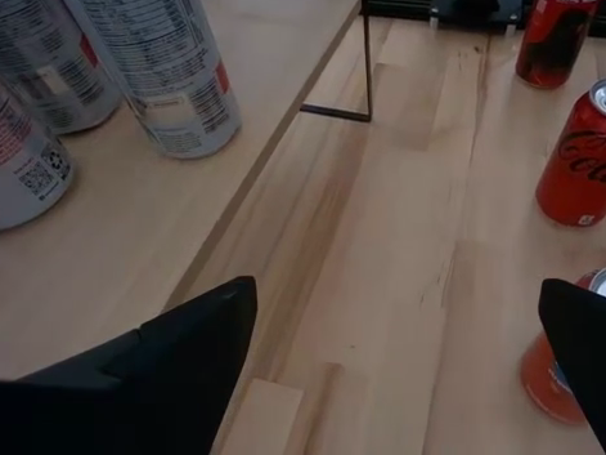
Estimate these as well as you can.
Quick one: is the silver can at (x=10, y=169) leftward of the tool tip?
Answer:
Yes
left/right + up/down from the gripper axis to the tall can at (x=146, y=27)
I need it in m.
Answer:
Left 0.108 meters; up 0.076 meters
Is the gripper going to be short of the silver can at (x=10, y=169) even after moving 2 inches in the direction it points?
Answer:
Yes
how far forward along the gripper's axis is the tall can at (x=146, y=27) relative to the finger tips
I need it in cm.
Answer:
10.7 centimeters
